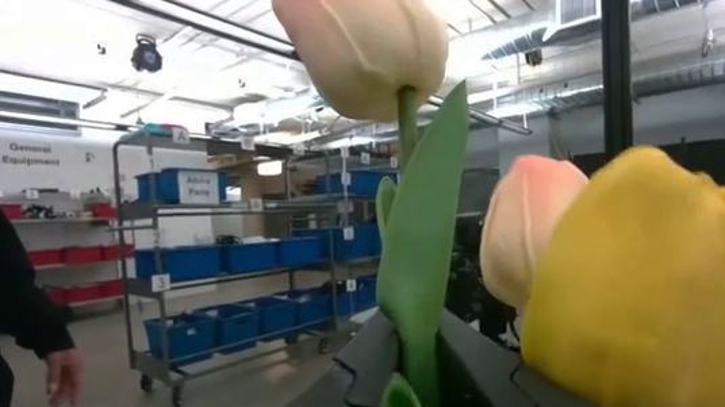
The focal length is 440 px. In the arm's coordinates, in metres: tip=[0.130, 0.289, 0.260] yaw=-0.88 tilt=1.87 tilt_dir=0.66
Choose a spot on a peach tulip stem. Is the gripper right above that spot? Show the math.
Peach tulip stem: pixel (407, 271)
Going straight down, the gripper lands at: (412, 319)
Error right in the image ~ -0.001 m
Error up in the image ~ -0.017 m (measured parallel to the ground, though from here the point appears above the landing spot)
Image right, in the arm's axes = (cos(yaw), sin(yaw)) = (cos(-0.88), sin(-0.88)) = (0.637, -0.771)
Image up, in the arm's axes = (-sin(yaw), cos(yaw)) = (0.771, 0.637)
Move = error right * image right + error up * image up = -0.001 * (0.637, -0.771) + (-0.017) * (0.771, 0.637) = (-0.014, -0.010) m
Goal = tip + move = (0.130, 0.289) + (-0.014, -0.010) = (0.116, 0.279) m
Distance to move = sqrt((-0.014)**2 + (-0.010)**2) = 0.017 m
Lined up (within 0.02 m)? 0.017 < 0.02, so yes
